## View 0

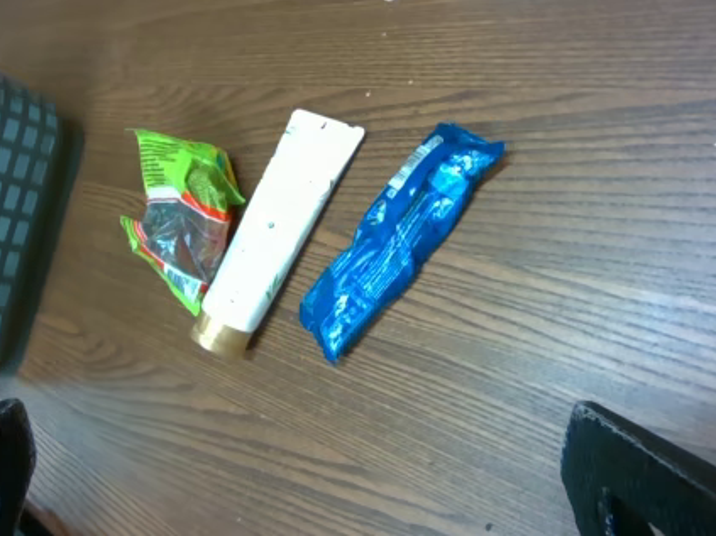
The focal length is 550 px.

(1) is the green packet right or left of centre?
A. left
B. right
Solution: A. left
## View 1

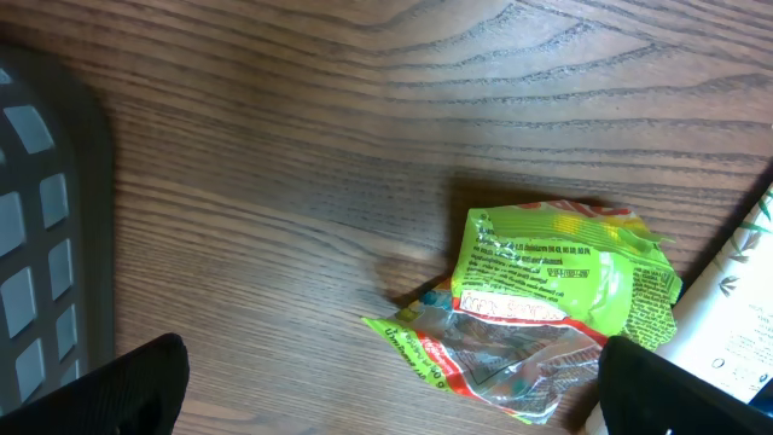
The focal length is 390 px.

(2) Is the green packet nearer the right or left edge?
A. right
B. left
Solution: A. right
